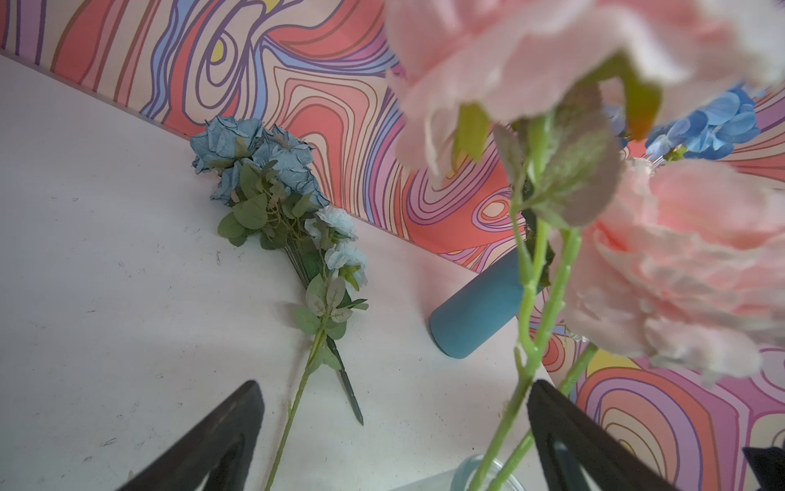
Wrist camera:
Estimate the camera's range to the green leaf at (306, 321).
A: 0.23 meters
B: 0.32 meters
B: 0.32 meters
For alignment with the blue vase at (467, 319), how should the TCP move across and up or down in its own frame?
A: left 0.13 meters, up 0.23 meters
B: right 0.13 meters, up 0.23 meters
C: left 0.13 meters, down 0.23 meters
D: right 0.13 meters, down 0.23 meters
D: right 0.13 meters, down 0.23 meters
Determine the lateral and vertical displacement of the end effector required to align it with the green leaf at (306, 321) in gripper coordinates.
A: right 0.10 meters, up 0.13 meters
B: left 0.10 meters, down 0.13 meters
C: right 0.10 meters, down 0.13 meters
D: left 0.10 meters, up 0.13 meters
B: left 0.10 meters, down 0.13 meters
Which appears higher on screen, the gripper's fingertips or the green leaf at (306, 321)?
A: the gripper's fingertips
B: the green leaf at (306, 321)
B: the green leaf at (306, 321)
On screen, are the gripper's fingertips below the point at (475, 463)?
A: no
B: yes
A: no
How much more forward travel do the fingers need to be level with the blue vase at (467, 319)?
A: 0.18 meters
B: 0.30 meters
B: 0.30 meters
